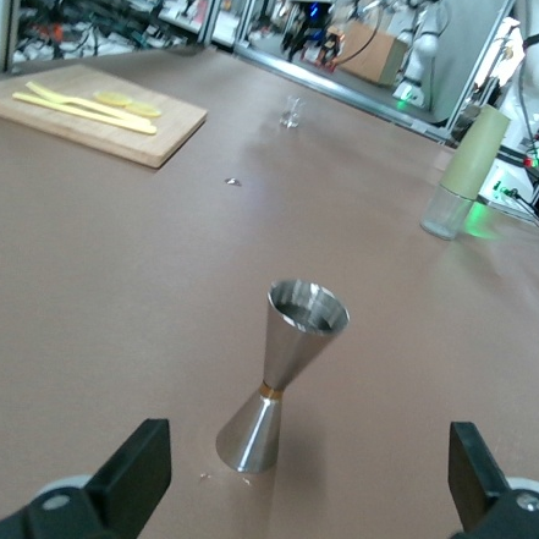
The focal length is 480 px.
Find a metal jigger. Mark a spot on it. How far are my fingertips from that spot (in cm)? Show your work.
Where the fingertips would meet: at (311, 430), depth ≈ 16.4 cm
Metal jigger: at (306, 315), depth ≈ 27.5 cm
Forward = object depth - fingertip depth = 27.5 - 16.4 = 11.1 cm
Right of the fingertips ≈ -1.0 cm
Down from the fingertips ≈ -2.5 cm
Total distance = √(forward² + right² + down²) = √(11.1² + (-1.0)² + (-2.5)²) = 11.4 cm
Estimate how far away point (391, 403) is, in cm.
40.0
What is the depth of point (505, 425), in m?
0.435
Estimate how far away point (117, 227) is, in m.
0.471
